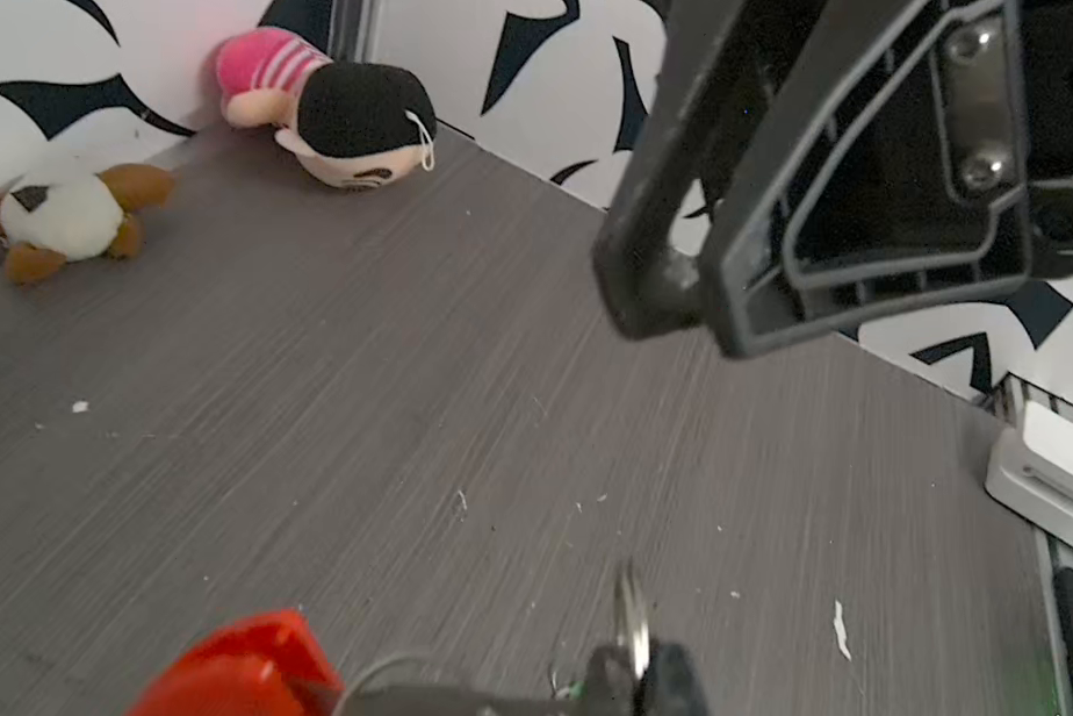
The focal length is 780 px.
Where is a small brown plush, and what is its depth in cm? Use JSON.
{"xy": [59, 215], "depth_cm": 47.4}
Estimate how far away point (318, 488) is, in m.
0.44
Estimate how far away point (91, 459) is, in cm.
40.8
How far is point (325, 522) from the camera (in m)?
0.43
